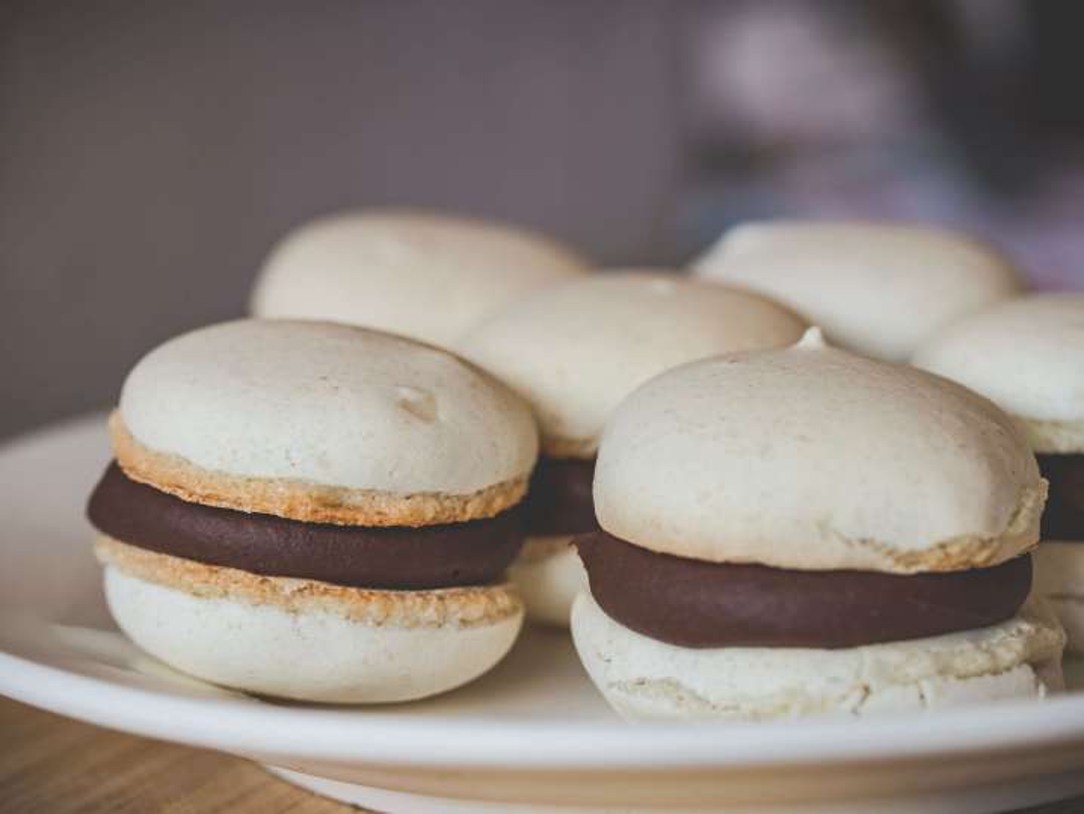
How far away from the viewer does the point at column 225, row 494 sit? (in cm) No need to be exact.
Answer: approximately 22 cm
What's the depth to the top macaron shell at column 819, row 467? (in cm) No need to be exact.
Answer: approximately 21 cm
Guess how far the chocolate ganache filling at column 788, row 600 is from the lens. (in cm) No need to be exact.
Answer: approximately 21 cm
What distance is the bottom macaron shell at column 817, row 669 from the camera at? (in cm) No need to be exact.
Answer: approximately 21 cm
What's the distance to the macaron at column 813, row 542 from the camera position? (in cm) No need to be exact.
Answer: approximately 21 cm
